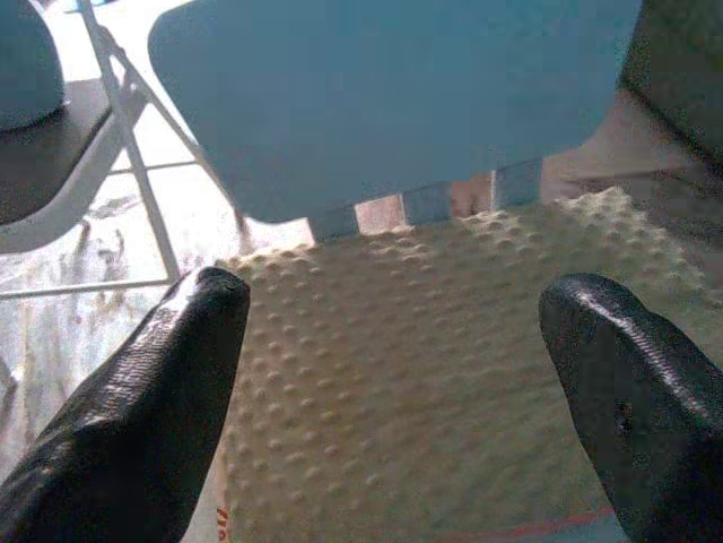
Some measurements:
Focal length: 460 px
The spot at pixel (652,341) is how far from the camera, in m?
0.070
Find the depth of the spot at pixel (343,204). (in m)
0.393
Need depth of the spot at pixel (516,518) from the camera. (in m)
0.295
please estimate depth for the spot at pixel (691,171)
(in m)
0.925
